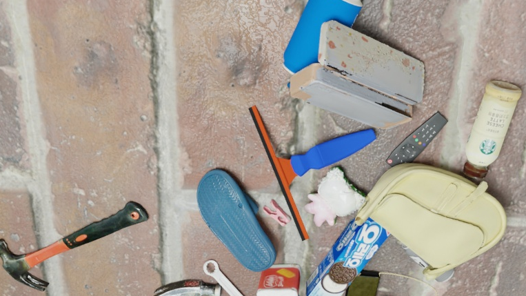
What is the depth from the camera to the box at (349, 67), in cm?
100.3
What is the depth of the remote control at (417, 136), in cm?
110.4
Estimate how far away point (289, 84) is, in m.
1.058
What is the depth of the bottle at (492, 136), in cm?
106.0
